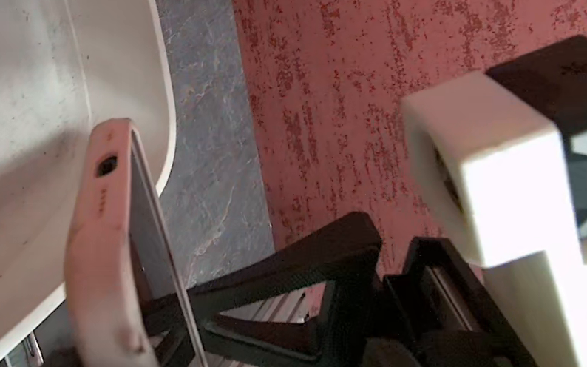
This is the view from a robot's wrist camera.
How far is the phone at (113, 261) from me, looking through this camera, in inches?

3.5 in

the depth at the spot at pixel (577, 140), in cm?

10.1 cm

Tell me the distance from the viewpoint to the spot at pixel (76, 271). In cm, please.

8.8 cm

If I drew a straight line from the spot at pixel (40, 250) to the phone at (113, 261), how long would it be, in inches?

8.6 in

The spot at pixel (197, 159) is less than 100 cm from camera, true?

yes

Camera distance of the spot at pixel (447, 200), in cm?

11.7 cm

